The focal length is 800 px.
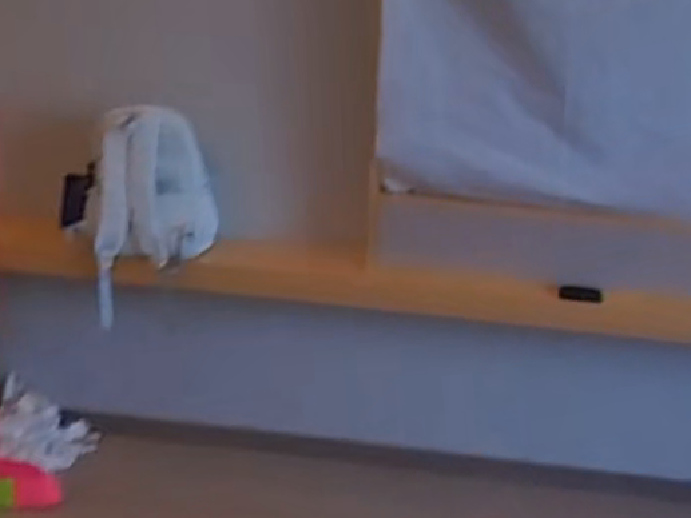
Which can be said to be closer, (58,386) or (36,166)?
(36,166)

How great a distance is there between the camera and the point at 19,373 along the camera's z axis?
8.614ft

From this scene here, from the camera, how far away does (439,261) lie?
2.084 metres

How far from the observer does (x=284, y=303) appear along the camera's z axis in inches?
90.75

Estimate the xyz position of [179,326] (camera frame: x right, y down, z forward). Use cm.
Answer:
(-46.0, 19.7, 237.1)

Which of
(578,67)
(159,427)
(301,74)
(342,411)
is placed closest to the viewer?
(578,67)

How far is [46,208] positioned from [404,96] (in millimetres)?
1055

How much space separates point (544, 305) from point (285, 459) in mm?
1120

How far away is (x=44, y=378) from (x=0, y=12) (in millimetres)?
1114

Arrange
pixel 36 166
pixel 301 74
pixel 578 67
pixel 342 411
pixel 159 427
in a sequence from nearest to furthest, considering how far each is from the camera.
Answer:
pixel 578 67 < pixel 301 74 < pixel 36 166 < pixel 342 411 < pixel 159 427

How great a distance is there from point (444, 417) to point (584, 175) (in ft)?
3.048

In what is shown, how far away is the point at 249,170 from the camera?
7.033 feet

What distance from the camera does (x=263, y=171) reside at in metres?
2.135

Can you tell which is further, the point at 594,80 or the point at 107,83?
the point at 107,83

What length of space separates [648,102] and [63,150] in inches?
59.09

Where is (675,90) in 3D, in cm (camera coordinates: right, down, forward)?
(76.3, -39.0, 176.1)

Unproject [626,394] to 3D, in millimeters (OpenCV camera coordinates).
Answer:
(847, 409, 2290)

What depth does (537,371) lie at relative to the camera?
232.5cm

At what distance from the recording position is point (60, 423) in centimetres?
265.0

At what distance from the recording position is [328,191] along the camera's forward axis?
82.61 inches

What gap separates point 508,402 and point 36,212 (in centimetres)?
145.0

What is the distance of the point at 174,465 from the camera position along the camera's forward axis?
2.630 metres

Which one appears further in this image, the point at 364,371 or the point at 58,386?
the point at 58,386
